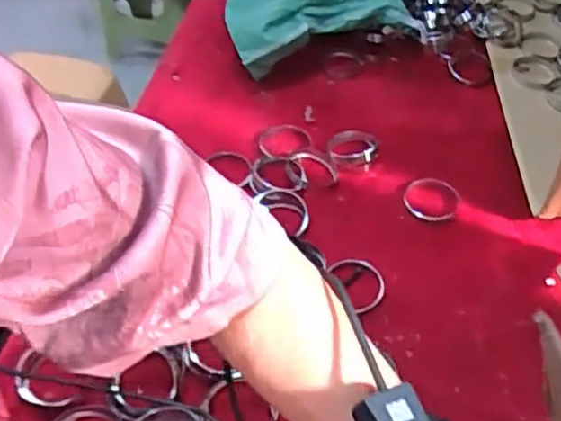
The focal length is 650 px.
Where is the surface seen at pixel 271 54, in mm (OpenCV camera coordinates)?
(-12, -236, 973)

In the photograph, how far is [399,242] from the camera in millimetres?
810

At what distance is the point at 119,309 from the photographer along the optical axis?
0.330m

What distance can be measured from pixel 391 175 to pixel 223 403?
37.9 centimetres

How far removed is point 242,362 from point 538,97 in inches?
30.50

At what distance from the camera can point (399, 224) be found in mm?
833

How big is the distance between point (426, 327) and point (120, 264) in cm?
49.8

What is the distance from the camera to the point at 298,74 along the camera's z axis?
1.016 meters

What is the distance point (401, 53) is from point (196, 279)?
80.5 cm

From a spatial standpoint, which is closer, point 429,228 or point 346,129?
point 429,228

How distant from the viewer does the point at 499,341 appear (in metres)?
0.707

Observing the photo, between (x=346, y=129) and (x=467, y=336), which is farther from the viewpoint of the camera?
(x=346, y=129)

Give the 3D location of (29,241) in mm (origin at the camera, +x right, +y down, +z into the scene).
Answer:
(-99, 11, 277)

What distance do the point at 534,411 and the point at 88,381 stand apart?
0.441 m

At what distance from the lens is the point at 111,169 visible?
0.308 meters

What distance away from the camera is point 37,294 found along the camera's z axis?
0.969ft

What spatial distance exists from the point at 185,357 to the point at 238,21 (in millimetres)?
514

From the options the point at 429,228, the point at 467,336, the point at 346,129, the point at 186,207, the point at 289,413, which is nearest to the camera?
the point at 186,207

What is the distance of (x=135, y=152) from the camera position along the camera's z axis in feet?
1.121

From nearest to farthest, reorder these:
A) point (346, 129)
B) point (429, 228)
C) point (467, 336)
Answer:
point (467, 336) → point (429, 228) → point (346, 129)

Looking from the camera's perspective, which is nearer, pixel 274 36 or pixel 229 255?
pixel 229 255

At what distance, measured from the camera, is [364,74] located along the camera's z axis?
40.72 inches

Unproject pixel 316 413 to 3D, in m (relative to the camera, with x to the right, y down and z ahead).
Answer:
(0.021, 0.109, 0.365)
